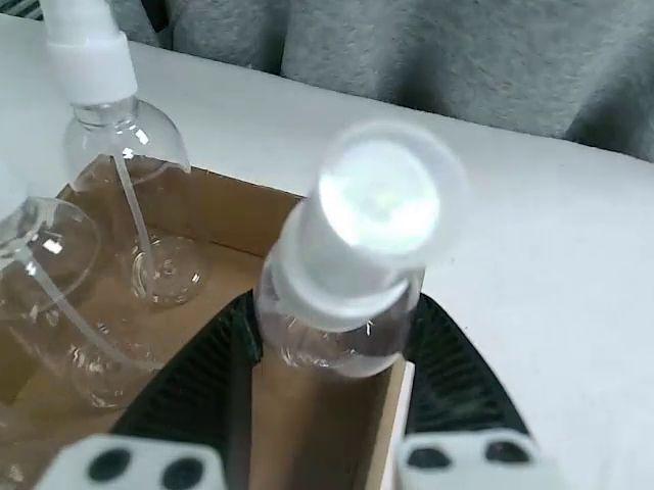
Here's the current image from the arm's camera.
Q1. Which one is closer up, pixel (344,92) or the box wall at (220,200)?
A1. The box wall at (220,200).

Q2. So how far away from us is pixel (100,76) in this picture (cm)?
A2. 15.8 cm.

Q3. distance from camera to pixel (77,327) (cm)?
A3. 23.2 cm.

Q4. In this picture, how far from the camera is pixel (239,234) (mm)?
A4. 265 mm.

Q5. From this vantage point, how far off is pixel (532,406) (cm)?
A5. 23.7 cm.

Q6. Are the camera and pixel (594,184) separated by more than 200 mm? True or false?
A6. True.

